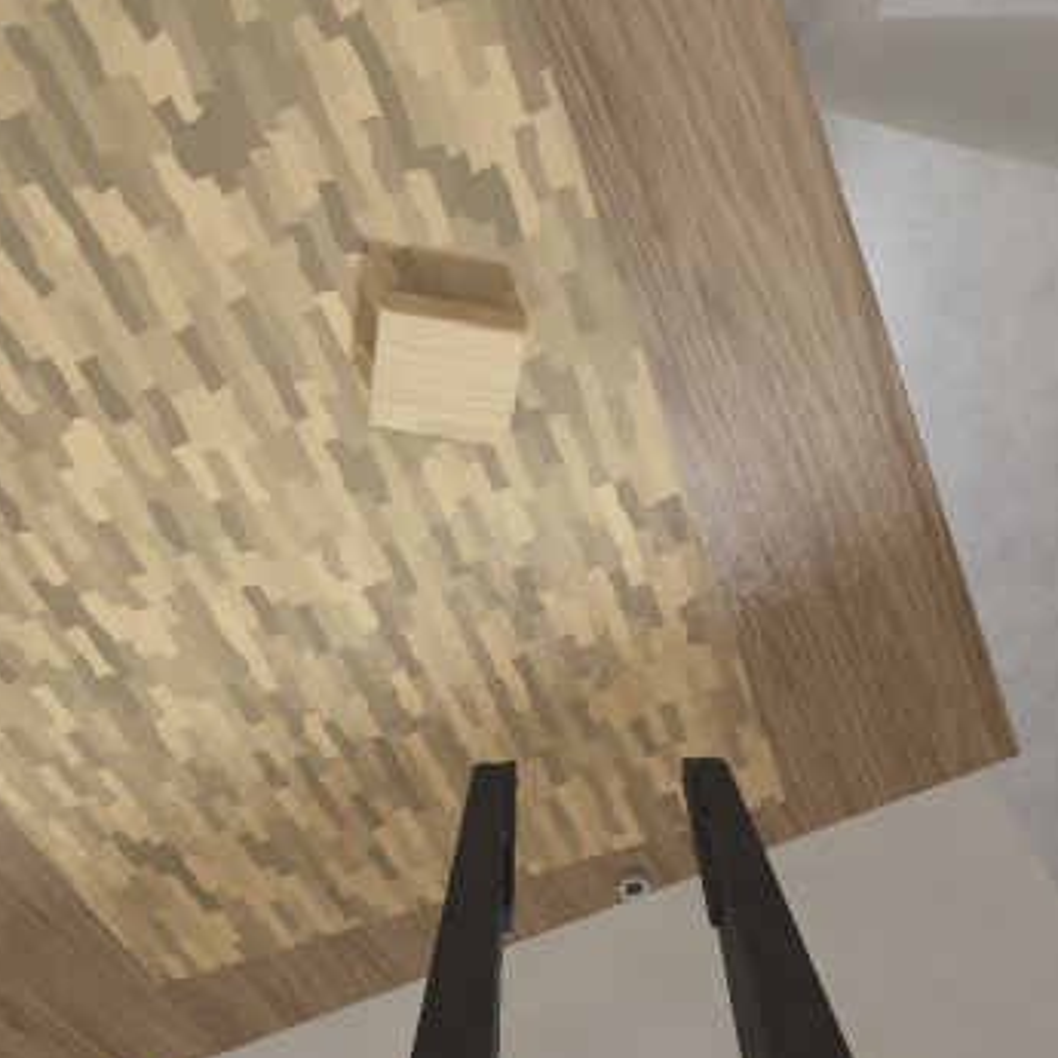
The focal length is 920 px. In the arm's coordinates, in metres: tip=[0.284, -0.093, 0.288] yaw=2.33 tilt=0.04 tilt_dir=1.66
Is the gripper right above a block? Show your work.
Block: at (446, 369)
Spot straight below the gripper: (547, 374)
Error right in the image ~ -0.039 m
Error up in the image ~ 0.012 m
Image right, in the arm's axes = (cos(yaw), sin(yaw)) = (cos(2.33), sin(2.33)) = (-0.688, 0.725)
Image up, in the arm's axes = (-sin(yaw), cos(yaw)) = (-0.725, -0.688)
Move = error right * image right + error up * image up = -0.039 * (-0.688, 0.725) + 0.012 * (-0.725, -0.688) = (0.018, -0.037) m
Goal = tip + move = (0.284, -0.093) + (0.018, -0.037) = (0.302, -0.130) m
Distance to move = sqrt(0.018**2 + (-0.037)**2) = 0.041 m
Lined up (within 0.02 m)? 0.041 >= 0.02, so no
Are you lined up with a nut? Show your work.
Nut: at (633, 881)
Spot straight below the gripper: (547, 374)
Error right in the image ~ 0.043 m
Error up in the image ~ -0.282 m
Image right, in the arm's axes = (cos(yaw), sin(yaw)) = (cos(2.33), sin(2.33)) = (-0.688, 0.725)
Image up, in the arm's axes = (-sin(yaw), cos(yaw)) = (-0.725, -0.688)
Move = error right * image right + error up * image up = 0.043 * (-0.688, 0.725) + (-0.282) * (-0.725, -0.688) = (0.175, 0.225) m
Goal = tip + move = (0.284, -0.093) + (0.175, 0.225) = (0.459, 0.132) m
Distance to move = sqrt(0.175**2 + 0.225**2) = 0.285 m
Lined up (within 0.02 m)? 0.285 >= 0.02, so no
